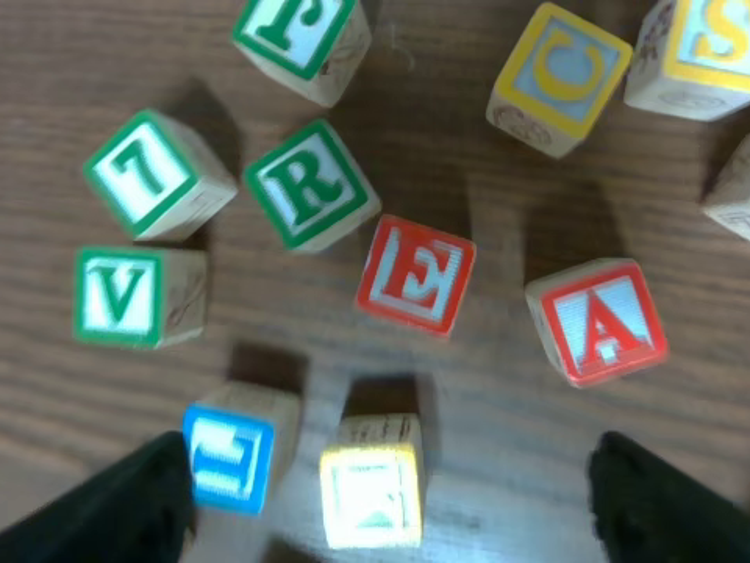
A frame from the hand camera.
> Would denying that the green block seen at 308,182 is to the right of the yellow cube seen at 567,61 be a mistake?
no
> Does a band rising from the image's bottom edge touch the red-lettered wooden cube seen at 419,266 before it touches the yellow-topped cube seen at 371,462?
no
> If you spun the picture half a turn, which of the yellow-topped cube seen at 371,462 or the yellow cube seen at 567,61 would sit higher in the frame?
the yellow-topped cube
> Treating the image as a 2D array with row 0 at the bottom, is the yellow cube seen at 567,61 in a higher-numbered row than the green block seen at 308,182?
yes
